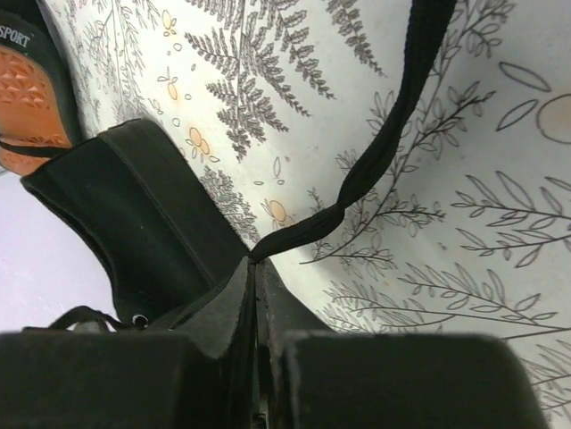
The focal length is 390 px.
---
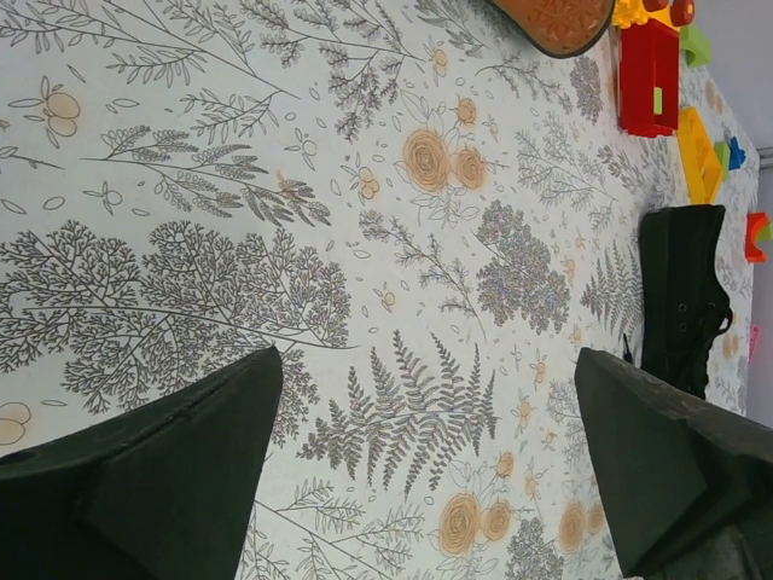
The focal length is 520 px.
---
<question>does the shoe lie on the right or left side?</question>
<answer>right</answer>
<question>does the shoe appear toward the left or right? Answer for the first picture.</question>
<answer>left</answer>
